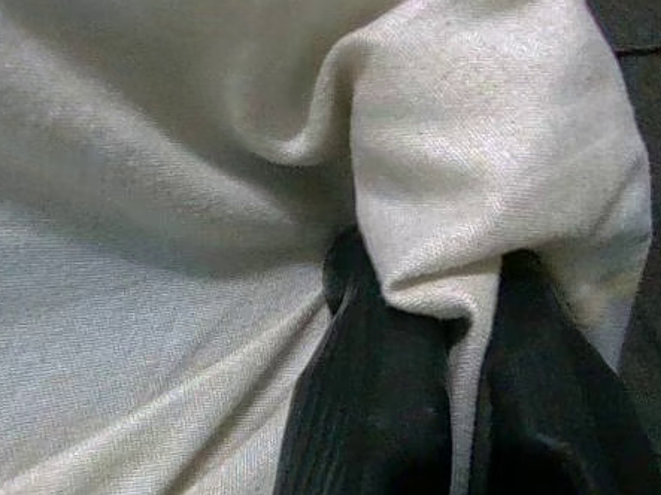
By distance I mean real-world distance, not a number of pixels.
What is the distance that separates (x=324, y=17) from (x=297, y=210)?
0.029 m

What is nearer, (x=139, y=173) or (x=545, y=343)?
(x=545, y=343)

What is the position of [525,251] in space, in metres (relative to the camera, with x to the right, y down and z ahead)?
(0.022, 0.000, 0.067)

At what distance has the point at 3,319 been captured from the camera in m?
0.085

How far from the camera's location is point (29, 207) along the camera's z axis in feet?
0.273

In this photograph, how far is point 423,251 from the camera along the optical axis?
64mm

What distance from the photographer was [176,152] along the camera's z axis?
8.2 centimetres

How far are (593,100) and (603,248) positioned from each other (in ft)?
0.058

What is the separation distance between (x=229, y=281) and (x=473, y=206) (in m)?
0.045

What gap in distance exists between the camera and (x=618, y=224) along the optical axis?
70 mm

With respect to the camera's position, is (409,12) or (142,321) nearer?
(409,12)

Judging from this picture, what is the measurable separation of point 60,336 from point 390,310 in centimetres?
4.9

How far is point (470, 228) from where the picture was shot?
0.207ft

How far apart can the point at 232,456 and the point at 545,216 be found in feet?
0.175

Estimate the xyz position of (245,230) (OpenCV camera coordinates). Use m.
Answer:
(-0.012, -0.003, 0.089)

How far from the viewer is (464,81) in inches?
2.55

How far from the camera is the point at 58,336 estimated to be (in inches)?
3.43

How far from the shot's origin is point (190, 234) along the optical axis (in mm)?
90

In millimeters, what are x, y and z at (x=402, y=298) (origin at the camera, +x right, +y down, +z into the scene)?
(7, 5, 63)
